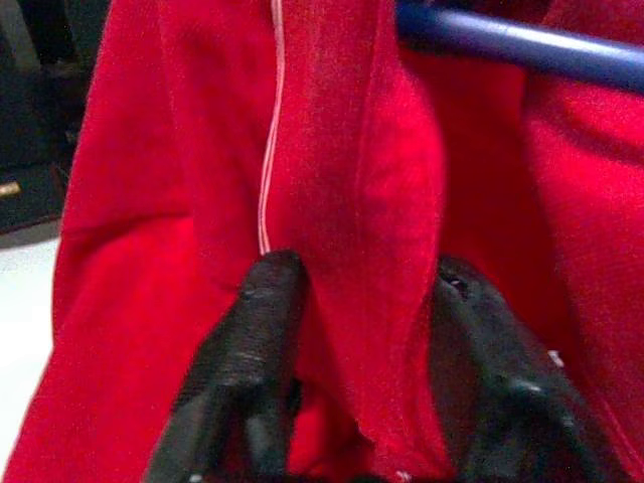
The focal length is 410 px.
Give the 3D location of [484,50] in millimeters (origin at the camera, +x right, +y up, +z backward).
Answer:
(27, 32, -69)

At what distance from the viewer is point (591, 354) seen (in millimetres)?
82

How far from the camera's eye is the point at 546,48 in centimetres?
6.5

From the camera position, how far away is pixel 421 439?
0.093 m

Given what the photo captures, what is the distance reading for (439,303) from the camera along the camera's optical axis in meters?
0.076

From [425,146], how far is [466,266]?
1.00 inches

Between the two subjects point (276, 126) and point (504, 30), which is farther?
point (276, 126)

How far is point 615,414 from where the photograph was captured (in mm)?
83

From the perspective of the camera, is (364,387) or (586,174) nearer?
(586,174)

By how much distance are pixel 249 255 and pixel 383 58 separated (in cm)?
7.6

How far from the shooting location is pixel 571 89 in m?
0.073

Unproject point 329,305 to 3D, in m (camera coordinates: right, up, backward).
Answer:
(0.001, -0.015, -0.095)

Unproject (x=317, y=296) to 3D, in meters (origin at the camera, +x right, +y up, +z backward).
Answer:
(-0.002, -0.013, -0.097)

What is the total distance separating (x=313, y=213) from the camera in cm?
8.6

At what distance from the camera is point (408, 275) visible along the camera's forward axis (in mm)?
78

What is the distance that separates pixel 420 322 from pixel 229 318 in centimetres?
3.7

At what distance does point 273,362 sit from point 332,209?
0.108ft

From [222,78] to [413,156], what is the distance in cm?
6.0

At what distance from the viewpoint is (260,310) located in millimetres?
78
